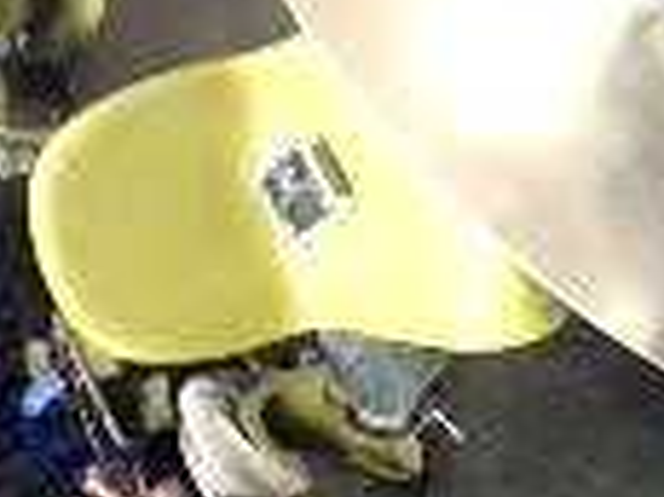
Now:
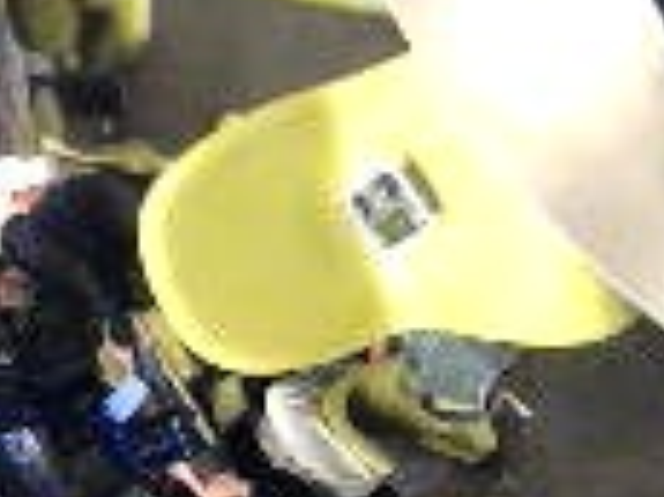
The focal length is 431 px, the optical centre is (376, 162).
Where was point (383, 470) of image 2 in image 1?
[299, 484]
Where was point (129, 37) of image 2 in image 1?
[81, 22]
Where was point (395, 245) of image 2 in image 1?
[303, 233]
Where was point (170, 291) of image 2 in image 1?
[59, 268]
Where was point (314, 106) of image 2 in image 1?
[222, 77]
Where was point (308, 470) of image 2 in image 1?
[214, 472]
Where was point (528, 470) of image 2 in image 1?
[456, 494]
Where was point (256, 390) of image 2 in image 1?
[172, 391]
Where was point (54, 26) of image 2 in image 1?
[5, 0]
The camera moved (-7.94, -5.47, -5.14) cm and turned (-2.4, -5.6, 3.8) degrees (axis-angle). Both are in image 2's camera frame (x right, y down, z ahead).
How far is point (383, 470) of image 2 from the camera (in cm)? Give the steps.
In image 1: (299, 484)
Lens distortion: too large to triangulate
Depth: about 107.7 cm
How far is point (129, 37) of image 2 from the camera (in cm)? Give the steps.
In image 1: (81, 22)
Lens distortion: too large to triangulate
Depth: about 232.8 cm
